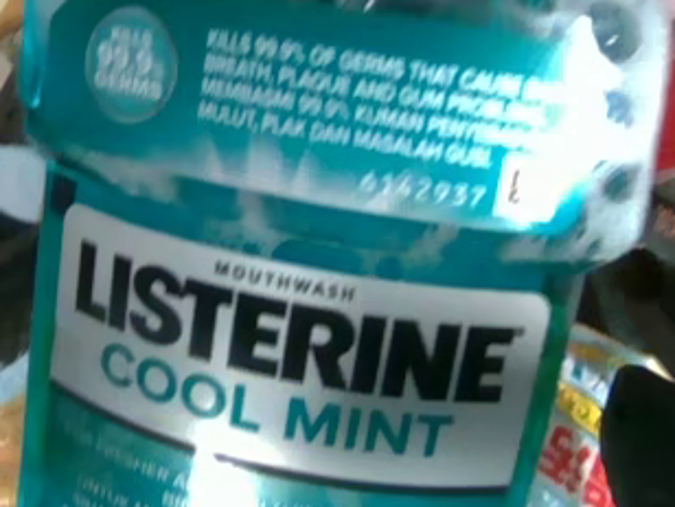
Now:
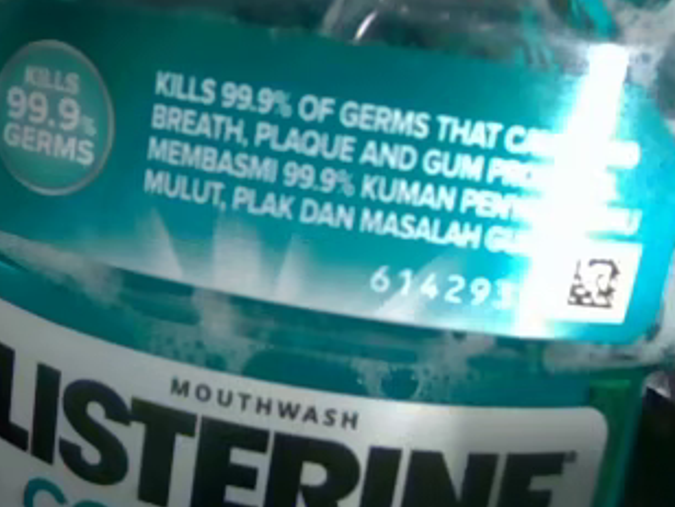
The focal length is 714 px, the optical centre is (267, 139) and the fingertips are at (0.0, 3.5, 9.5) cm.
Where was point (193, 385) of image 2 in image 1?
[232, 266]
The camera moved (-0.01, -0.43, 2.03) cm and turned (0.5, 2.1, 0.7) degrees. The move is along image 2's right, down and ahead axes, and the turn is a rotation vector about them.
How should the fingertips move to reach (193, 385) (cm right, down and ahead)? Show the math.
Match in image 1: (232, 266)
Lens distortion: small
Corrected for the turn = (232, 266) rotated by (-0.5, -2.1, -0.7) degrees = (207, 273)
Disparity in y = 273 - 385 = -112 px
Pixels from centre = 273 - 139 = 134 px
Depth = (focal length · move down - pixels from centre · move ahead) / disparity = (714 · (-0.43) - 134 · 2.03) / (-112) = (-307.02 - 272.02) / (-112) = -579.04 / (-112) = 5.2 cm
Right of the camera = (x - centre x) · depth / focal length = (193 - 267) · 5.2 / 714 = -0.5 cm
Down from the camera = (y - centre y) · depth / focal length = (385 - 139) · 5.2 / 714 = 1.8 cm
Offset = (right, down, depth) - fingertips = (-0.5, 1.8, 5.2) - (0.0, 3.5, 9.5) = (-0.5, -1.7, -4.3) cm
Would closing now pinch that exact spot? no
